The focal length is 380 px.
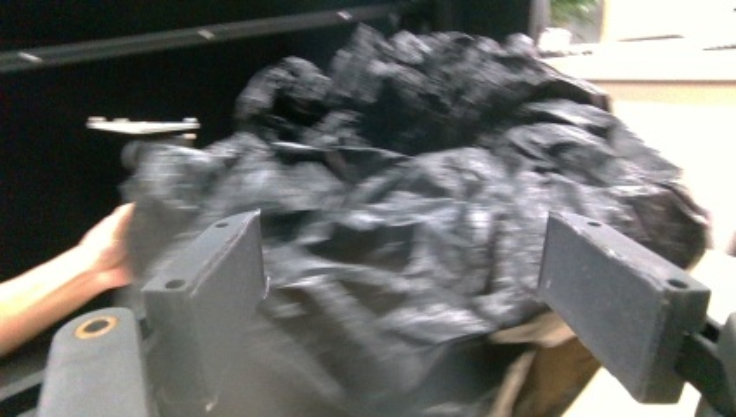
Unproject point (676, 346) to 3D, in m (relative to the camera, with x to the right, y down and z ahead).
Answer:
(0.057, 0.025, 0.069)

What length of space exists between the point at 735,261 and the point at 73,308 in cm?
78.3

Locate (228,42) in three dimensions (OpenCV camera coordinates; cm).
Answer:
(-46.2, -55.0, 124.9)

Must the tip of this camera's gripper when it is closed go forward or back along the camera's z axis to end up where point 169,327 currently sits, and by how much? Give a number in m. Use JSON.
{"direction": "back", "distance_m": 0.045}

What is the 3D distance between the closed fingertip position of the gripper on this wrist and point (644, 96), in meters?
1.785

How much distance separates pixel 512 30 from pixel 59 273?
1.671 metres

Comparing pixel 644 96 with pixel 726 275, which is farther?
pixel 644 96

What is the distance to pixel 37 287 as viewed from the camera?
382 mm

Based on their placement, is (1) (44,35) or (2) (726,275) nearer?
(2) (726,275)

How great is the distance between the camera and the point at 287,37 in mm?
1356

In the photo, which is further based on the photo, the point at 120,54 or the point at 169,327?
the point at 120,54

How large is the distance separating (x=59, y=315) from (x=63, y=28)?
1001 mm

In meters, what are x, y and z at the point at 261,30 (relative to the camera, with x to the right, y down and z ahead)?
(-0.364, -0.609, 1.290)

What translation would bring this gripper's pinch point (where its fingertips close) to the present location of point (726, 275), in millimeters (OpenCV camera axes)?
(431, 76, 347)

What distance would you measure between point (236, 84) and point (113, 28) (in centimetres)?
36.8

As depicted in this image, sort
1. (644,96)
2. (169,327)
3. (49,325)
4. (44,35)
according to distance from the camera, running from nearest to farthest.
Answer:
(169,327)
(49,325)
(44,35)
(644,96)

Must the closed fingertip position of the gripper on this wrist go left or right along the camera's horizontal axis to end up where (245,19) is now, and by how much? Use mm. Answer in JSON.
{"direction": "left", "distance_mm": 417}

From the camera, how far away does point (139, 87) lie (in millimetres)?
1138

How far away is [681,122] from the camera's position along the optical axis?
1.385 m

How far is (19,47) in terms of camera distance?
0.974 m

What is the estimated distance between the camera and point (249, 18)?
126.5 cm

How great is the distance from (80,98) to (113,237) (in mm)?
943

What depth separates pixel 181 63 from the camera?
118.4 centimetres

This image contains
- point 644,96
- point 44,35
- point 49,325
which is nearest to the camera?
point 49,325

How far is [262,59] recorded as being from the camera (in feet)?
4.350

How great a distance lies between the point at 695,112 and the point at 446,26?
99.5 cm

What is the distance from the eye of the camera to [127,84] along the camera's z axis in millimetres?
1120
